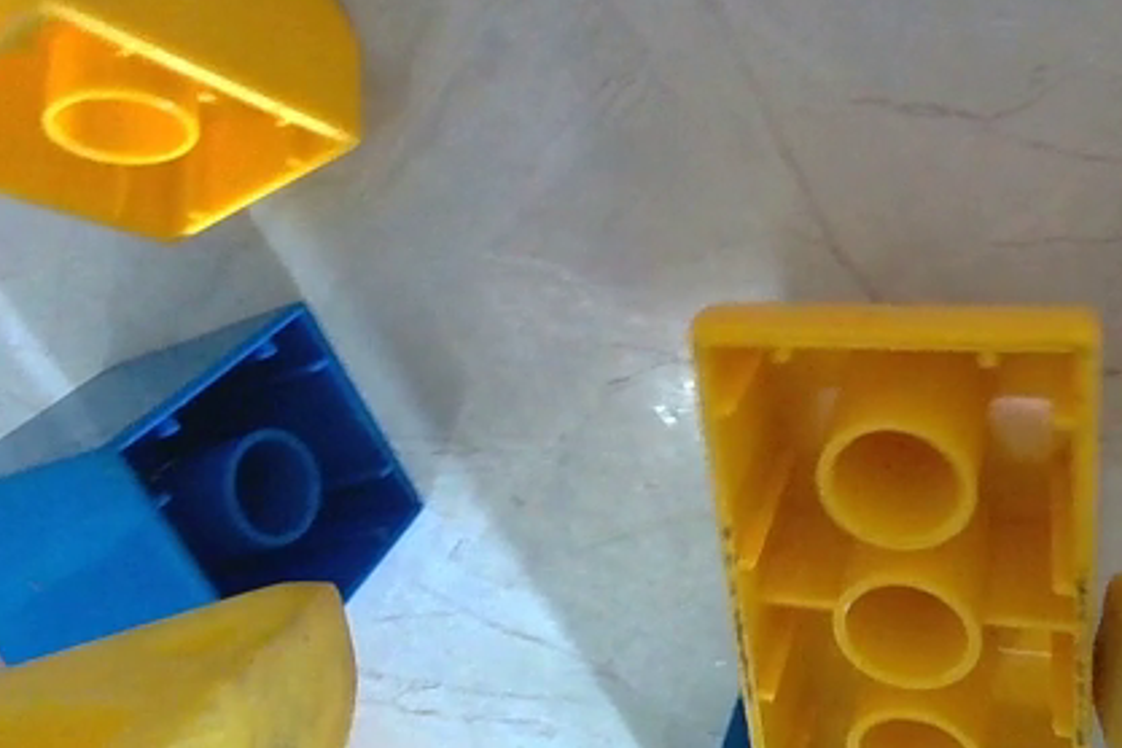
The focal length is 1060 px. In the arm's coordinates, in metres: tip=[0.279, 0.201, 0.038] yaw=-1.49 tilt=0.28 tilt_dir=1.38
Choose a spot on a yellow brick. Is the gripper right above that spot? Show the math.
Yellow brick: at (900, 574)
Going straight down, the gripper lands at: (727, 618)
Error right in the image: about 0.016 m
Error up in the image: about 0.007 m
Image right, in the arm's axes = (cos(yaw), sin(yaw)) = (cos(-1.49), sin(-1.49)) = (0.081, -0.997)
Image up, in the arm's axes = (-sin(yaw), cos(yaw)) = (0.997, 0.081)
Move = error right * image right + error up * image up = 0.016 * (0.081, -0.997) + 0.007 * (0.997, 0.081) = (0.008, -0.015) m
Target = tip + move = (0.279, 0.201) + (0.008, -0.015) = (0.287, 0.186) m
Length of the move = sqrt(0.008^2 + (-0.015)^2) = 0.017 m
Lined up (within 0.02 m)? 0.017 < 0.02, so yes
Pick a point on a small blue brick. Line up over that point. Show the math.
Small blue brick: at (157, 507)
Going straight down, the gripper lands at: (727, 618)
Error right in the image: about -0.057 m
Error up in the image: about 0.005 m
Image right, in the arm's axes = (cos(yaw), sin(yaw)) = (cos(-1.49), sin(-1.49)) = (0.081, -0.997)
Image up, in the arm's axes = (-sin(yaw), cos(yaw)) = (0.997, 0.081)
Move = error right * image right + error up * image up = -0.057 * (0.081, -0.997) + 0.005 * (0.997, 0.081) = (0.000, 0.057) m
Target = tip + move = (0.279, 0.201) + (0.000, 0.057) = (0.279, 0.258) m
Length of the move = sqrt(0.000^2 + 0.057^2) = 0.057 m
Lined up before moving (within 0.02 m)? 0.057 >= 0.02, so no
